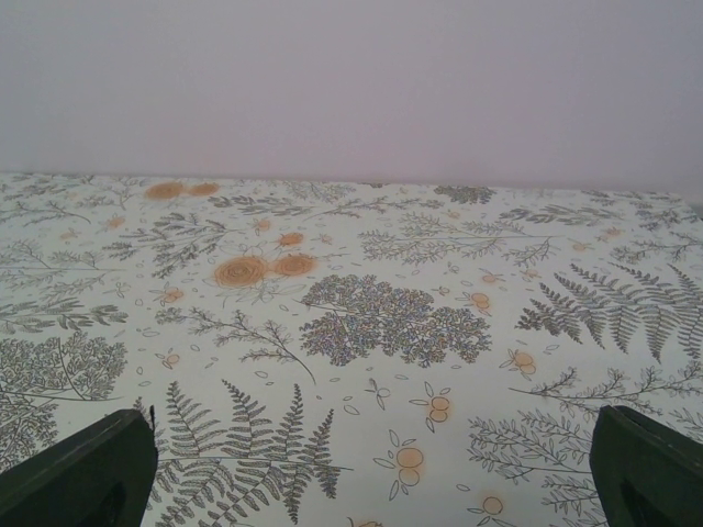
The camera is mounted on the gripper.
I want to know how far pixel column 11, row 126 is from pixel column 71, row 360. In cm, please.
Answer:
about 35.8 centimeters
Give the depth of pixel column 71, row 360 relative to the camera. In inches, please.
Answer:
about 11.5 inches
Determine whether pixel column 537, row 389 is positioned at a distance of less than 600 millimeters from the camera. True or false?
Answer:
true
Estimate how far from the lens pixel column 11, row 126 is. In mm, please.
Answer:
about 513 millimeters
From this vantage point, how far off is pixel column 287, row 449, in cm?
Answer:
about 23.4 centimeters
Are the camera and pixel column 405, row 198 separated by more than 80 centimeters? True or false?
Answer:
false
